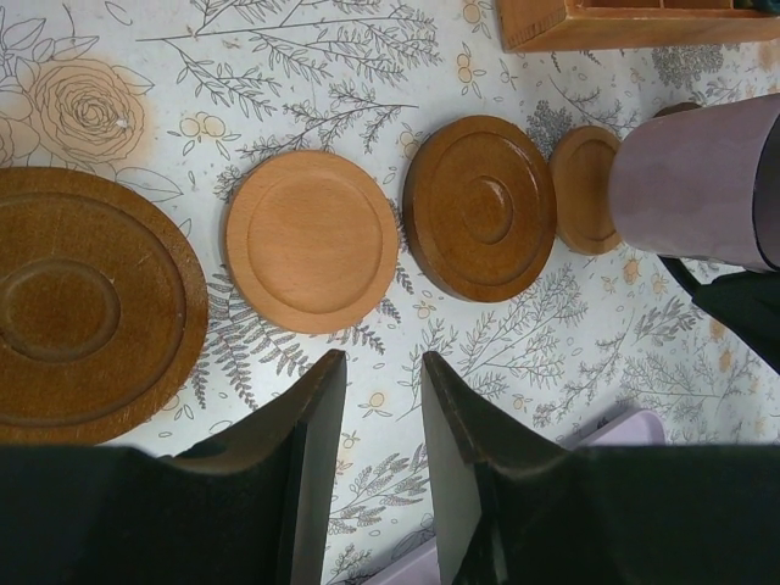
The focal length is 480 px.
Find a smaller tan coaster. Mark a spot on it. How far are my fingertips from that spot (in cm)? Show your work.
Where the fingertips would meet: pixel (381, 358), depth ≈ 14.9 cm
Smaller tan coaster: pixel (580, 163), depth ≈ 32.1 cm
Forward = object depth - fingertip depth = 32.1 - 14.9 = 17.2 cm
Right of the fingertips ≈ 13.1 cm
Down from the fingertips ≈ -11.1 cm
Total distance = √(forward² + right² + down²) = √(17.2² + 13.1² + (-11.1)²) = 24.3 cm
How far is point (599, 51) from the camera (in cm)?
33.3
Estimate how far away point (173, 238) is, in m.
0.197
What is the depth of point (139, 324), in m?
0.194
